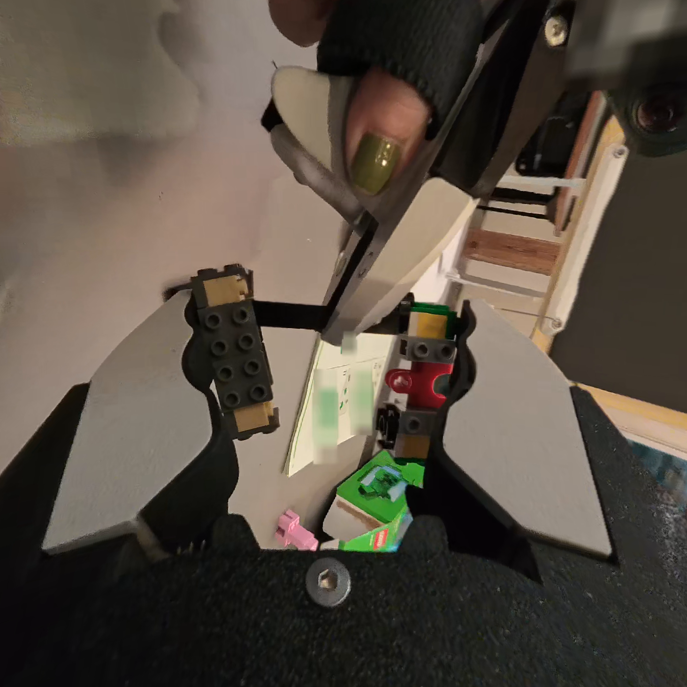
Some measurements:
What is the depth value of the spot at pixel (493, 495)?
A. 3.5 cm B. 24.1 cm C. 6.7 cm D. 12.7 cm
C
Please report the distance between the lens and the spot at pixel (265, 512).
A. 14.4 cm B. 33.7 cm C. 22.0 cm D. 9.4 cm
B
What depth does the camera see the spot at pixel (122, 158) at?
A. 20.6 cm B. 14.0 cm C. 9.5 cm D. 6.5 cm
B
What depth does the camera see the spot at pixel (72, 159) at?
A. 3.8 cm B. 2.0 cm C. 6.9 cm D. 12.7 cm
D
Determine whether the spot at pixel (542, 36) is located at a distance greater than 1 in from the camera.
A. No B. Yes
B
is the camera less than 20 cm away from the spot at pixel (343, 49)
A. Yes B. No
A
